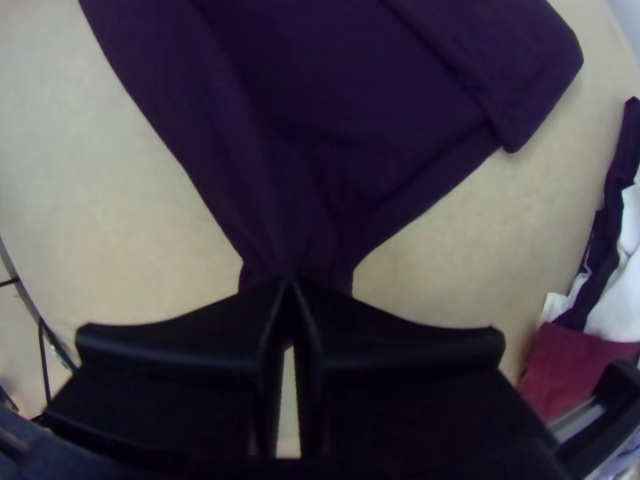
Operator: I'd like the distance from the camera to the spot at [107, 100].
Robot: Measured from the camera, the spot at [107, 100] is 0.167 m away.
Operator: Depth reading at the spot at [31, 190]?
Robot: From the viewpoint of this photo, the spot at [31, 190] is 0.175 m away.
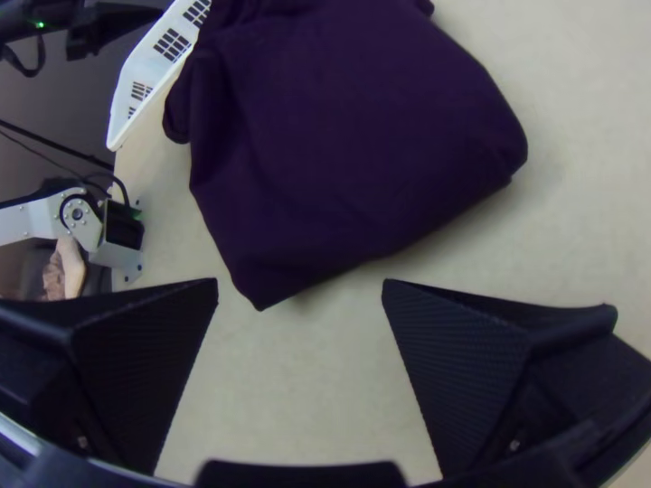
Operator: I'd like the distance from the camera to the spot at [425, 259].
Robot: Measured from the camera, the spot at [425, 259] is 0.177 m away.
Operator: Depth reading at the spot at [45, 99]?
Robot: From the viewpoint of this photo, the spot at [45, 99] is 0.662 m away.
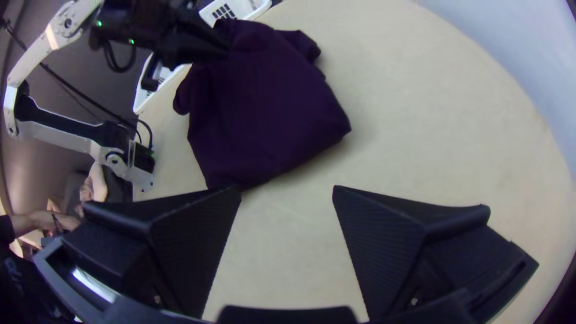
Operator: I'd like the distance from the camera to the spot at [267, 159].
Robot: Measured from the camera, the spot at [267, 159] is 0.227 m away.
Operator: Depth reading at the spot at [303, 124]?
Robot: From the viewpoint of this photo, the spot at [303, 124] is 0.215 m away.
